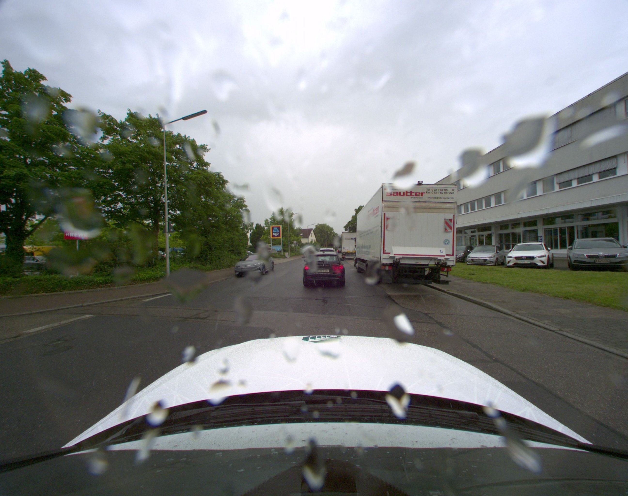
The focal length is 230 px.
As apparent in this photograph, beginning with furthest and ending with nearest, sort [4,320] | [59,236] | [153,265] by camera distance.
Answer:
1. [59,236]
2. [153,265]
3. [4,320]

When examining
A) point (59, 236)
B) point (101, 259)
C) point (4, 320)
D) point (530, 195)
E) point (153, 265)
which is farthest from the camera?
point (59, 236)

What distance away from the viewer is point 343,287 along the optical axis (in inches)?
369

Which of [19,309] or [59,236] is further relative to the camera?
[59,236]

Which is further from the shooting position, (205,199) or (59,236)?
(59,236)

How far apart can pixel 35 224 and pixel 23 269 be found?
2.66 meters

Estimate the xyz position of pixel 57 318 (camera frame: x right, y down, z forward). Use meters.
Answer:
(-6.33, 1.73, 5.70)

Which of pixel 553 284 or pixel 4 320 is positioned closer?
pixel 4 320

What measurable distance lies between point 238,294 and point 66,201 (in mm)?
10216

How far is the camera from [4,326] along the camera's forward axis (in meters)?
5.19

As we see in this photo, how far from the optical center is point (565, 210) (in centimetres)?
1793

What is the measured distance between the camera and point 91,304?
7.65 metres

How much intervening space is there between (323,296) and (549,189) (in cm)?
2832

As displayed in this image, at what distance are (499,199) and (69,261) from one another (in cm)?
3810

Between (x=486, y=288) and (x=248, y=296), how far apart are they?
336 inches

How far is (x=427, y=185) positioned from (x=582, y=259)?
915 centimetres

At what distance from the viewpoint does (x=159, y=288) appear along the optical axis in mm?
10563

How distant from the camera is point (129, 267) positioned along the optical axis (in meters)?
12.4

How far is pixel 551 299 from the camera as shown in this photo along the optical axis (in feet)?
20.8

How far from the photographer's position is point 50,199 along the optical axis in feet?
36.2

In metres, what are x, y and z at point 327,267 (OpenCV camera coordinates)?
(0.34, 0.80, 9.20)

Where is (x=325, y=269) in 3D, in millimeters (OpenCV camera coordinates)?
(280, 895, 9138)

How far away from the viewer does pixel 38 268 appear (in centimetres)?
1064
